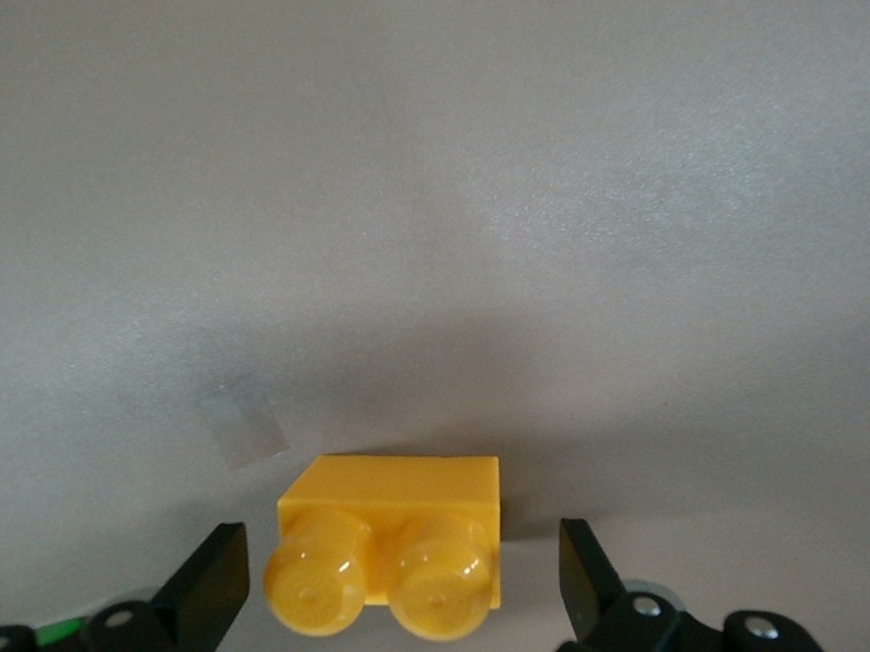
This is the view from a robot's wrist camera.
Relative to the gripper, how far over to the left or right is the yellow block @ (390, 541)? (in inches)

Left by 0.1 in

